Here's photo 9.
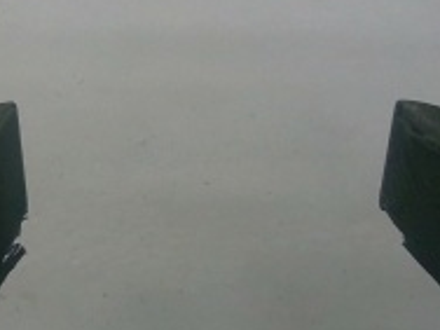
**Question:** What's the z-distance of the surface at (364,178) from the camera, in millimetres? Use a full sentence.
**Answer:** The distance between the lens and the surface at (364,178) is 148 mm.

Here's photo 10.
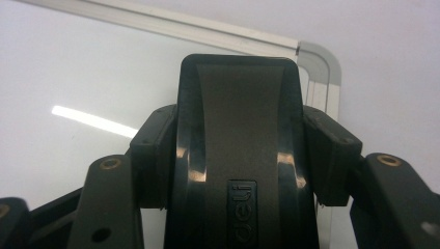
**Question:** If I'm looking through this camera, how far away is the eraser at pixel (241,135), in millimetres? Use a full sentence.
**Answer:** Along the camera's viewing axis, the eraser at pixel (241,135) is 79 mm out.

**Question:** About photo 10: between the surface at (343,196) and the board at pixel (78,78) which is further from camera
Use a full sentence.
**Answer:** Measured from the camera, the farther of the surface at (343,196) and the board at pixel (78,78) is the board at pixel (78,78).

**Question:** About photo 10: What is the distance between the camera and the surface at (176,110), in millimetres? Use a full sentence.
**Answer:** From the look of it, the surface at (176,110) is 94 mm from the camera.

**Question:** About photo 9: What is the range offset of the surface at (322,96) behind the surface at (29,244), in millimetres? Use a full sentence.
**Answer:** The additional distance from the camera to the surface at (322,96), beyond the surface at (29,244), is 30 mm.

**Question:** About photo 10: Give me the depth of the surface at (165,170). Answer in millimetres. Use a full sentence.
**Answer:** The surface at (165,170) appears at a camera distance of 76 mm.

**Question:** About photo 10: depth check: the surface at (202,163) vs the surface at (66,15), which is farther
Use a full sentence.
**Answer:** Seen from the camera, of the surface at (202,163) and the surface at (66,15) the further one is the surface at (66,15).

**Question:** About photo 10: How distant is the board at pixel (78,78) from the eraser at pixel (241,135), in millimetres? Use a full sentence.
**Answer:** The straight-line distance between the eraser at pixel (241,135) and the board at pixel (78,78) is 103 mm.

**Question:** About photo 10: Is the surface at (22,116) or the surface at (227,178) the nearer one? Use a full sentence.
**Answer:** Looking at the surface at (22,116) and the surface at (227,178), the camera sits closer to the surface at (227,178).

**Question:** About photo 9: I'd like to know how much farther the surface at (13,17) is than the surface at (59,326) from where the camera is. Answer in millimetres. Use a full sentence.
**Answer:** From the viewpoint, the surface at (13,17) is farther than the surface at (59,326) by approximately 44 mm.

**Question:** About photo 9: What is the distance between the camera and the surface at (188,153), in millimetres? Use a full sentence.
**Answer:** The surface at (188,153) appears at a camera distance of 147 mm.

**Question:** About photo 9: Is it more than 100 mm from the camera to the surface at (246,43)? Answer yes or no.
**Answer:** yes

